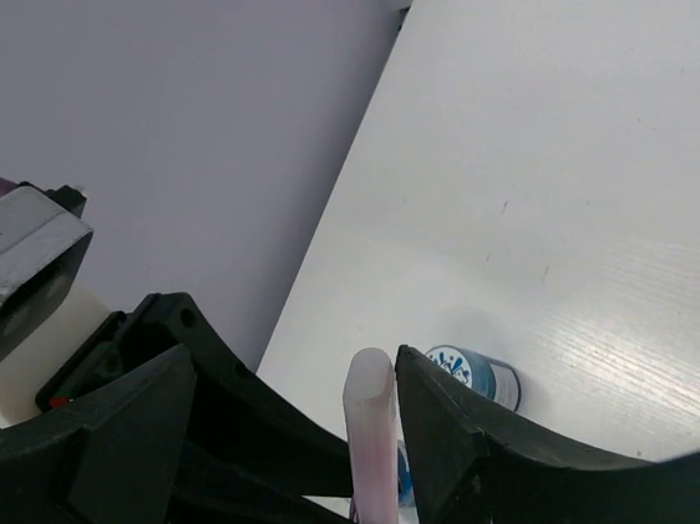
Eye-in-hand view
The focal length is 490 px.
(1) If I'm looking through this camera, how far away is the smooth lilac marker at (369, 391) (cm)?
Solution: 14.2cm.
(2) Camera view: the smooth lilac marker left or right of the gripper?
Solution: Right.
